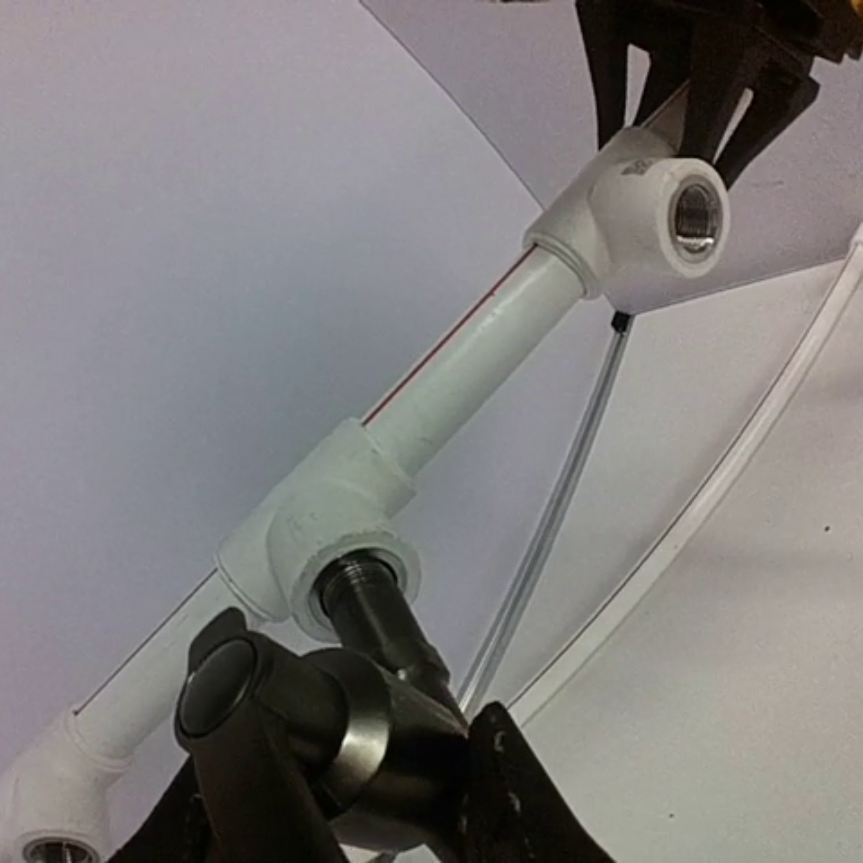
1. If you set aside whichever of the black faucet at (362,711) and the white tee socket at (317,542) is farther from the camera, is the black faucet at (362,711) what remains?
yes
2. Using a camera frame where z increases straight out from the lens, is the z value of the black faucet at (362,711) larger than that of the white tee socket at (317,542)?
no
